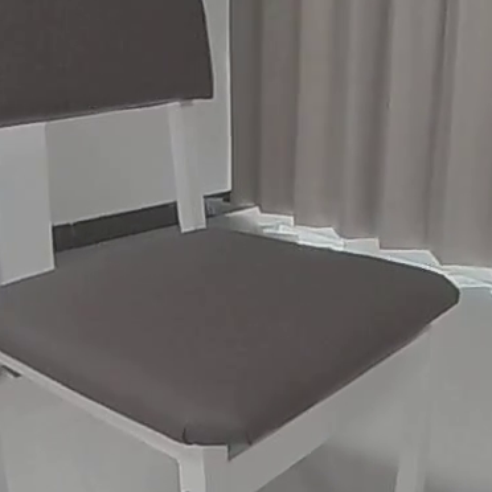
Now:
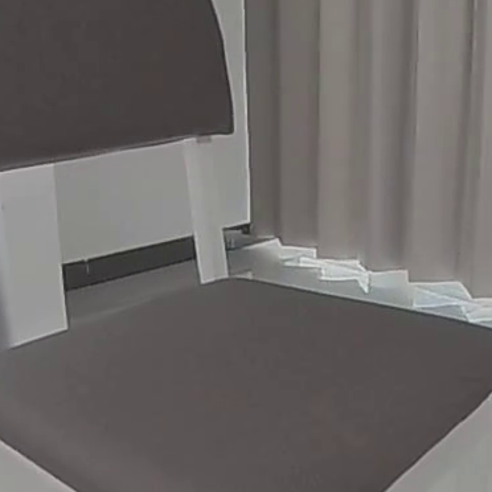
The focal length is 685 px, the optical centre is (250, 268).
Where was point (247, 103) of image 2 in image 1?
[230, 74]
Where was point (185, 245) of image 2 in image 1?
[168, 210]
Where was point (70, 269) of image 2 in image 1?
[59, 230]
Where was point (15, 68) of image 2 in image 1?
[22, 35]
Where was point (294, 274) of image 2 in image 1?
[270, 234]
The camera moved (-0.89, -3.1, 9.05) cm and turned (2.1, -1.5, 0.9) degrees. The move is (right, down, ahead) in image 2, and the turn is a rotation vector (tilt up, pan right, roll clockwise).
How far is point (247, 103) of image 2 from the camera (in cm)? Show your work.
In image 1: (230, 74)
Lens distortion: small
Corrected for the turn = (230, 74) rotated by (-2.1, 1.5, -0.9) degrees = (245, 101)
Shift in x = 245 - 247 = -2 px, too small to triangulate
Estimated depth ≈ 242.3 cm
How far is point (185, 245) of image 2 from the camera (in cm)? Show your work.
In image 1: (168, 210)
Lens distortion: small
Corrected for the turn = (168, 210) rotated by (-2.1, 1.5, -0.9) degrees = (186, 236)
Shift in y = 236 - 245 = -9 px, too small to triangulate
Estimated depth ≈ 238.3 cm
